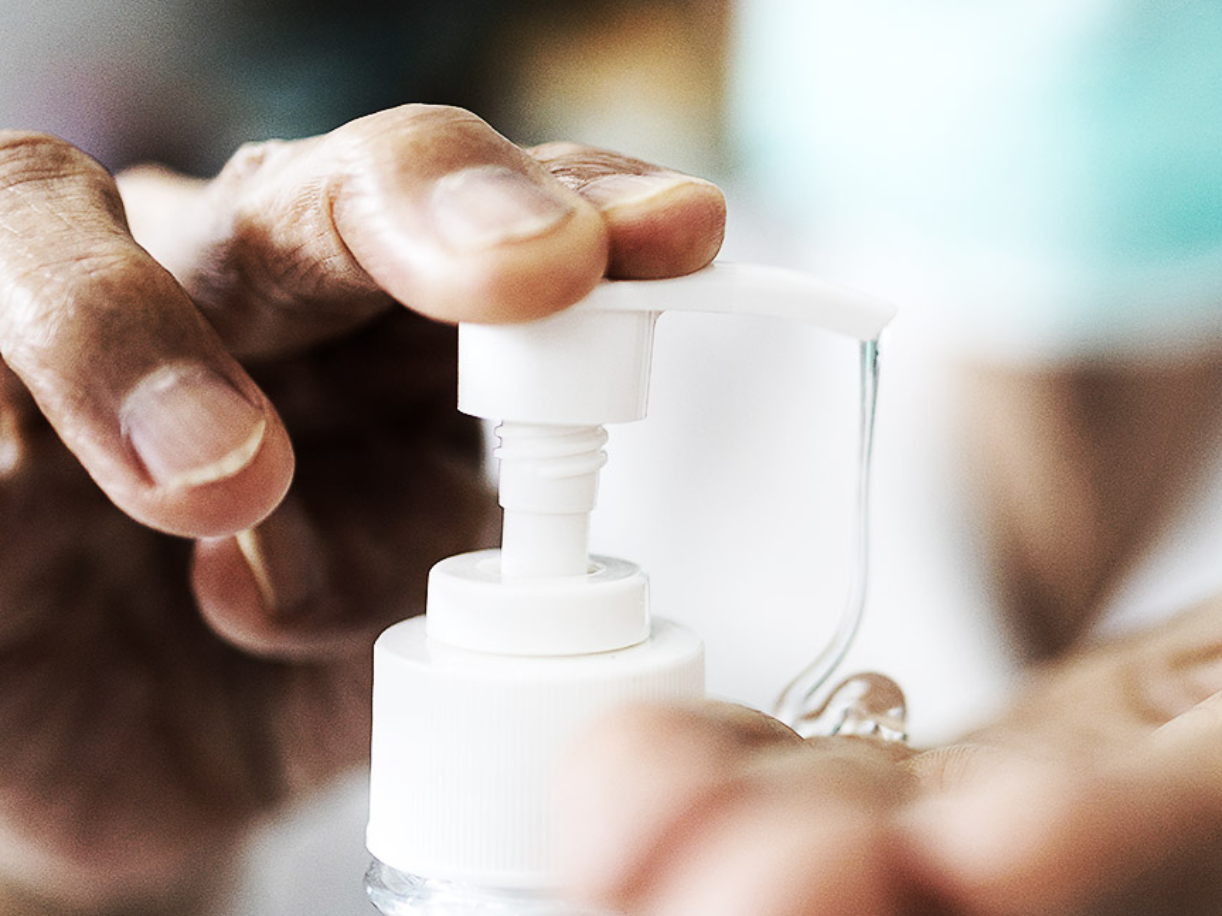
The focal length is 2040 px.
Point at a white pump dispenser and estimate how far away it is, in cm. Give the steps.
Position in the image: (547, 581)
Edge pixels: (417, 872), (681, 276)
Apparent size = sqrt((681 - 417)**2 + (872 - 276)**2) = 652 px
Real size ~ 5.7 cm
Depth = focal length * real size / apparent size = 2040 * 5.7 / 652 = 17.8 cm
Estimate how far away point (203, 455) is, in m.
0.178
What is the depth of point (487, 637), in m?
0.177
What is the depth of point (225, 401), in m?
0.182
